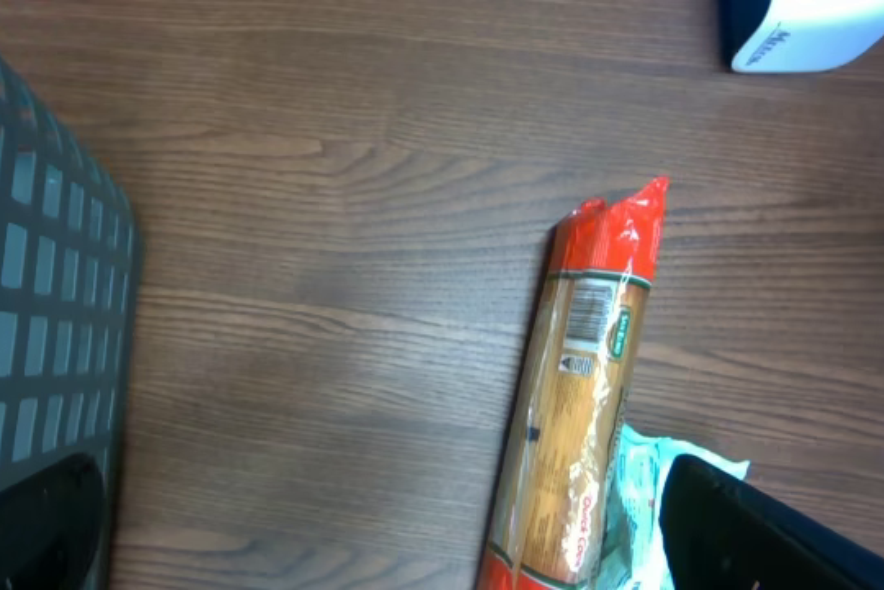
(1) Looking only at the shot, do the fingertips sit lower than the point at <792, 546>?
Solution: nope
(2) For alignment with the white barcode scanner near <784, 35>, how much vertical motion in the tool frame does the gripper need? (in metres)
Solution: up: 0.074 m
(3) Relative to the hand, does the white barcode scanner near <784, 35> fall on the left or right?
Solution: right
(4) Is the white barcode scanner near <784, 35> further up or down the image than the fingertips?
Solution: up
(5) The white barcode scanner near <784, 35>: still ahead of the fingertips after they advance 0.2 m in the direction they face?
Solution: yep
